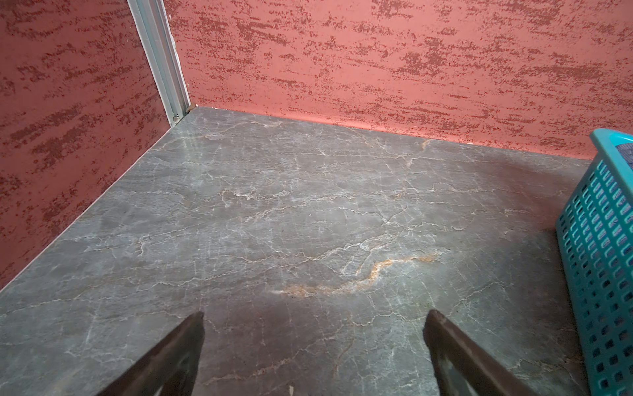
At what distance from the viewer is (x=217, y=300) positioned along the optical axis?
0.609 feet

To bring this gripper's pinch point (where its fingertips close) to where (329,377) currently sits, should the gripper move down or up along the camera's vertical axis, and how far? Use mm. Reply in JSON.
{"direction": "down", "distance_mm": 70}

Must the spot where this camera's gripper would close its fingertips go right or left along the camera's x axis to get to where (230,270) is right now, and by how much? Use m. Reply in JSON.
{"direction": "left", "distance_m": 0.077}

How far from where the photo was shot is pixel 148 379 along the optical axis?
0.064 meters

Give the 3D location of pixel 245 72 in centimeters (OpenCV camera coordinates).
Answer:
(-12.4, -20.8, 39.9)

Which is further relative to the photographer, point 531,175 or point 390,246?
point 531,175

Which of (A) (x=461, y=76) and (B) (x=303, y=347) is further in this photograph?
(A) (x=461, y=76)

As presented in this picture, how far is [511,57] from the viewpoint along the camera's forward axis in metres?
0.348

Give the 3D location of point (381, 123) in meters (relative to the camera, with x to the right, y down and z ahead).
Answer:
(0.132, -0.135, 0.440)

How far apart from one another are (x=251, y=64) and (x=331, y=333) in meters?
0.403

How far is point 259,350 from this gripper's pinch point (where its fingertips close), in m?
0.099

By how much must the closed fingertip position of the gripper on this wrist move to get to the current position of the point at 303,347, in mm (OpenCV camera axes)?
(-8, 57, 74)

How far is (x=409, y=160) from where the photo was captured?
1.178 feet

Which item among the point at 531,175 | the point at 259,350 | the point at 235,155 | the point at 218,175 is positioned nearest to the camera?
the point at 259,350

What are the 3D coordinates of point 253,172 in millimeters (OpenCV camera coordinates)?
(-84, -30, 302)

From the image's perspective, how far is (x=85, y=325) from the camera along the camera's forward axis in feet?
0.540

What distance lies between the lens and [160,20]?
34.8cm

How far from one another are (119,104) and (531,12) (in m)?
0.602

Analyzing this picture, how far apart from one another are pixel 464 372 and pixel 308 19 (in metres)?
0.412

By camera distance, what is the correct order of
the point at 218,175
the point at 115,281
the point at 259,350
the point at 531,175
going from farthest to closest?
1. the point at 531,175
2. the point at 218,175
3. the point at 115,281
4. the point at 259,350

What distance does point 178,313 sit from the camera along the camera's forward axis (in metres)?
0.176

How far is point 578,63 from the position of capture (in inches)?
13.54

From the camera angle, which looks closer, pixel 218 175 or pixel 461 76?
pixel 218 175

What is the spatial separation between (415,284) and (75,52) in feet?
1.468

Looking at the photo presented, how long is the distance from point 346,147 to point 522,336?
0.944ft

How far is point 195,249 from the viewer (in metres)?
0.215

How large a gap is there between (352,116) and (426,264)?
0.985 feet
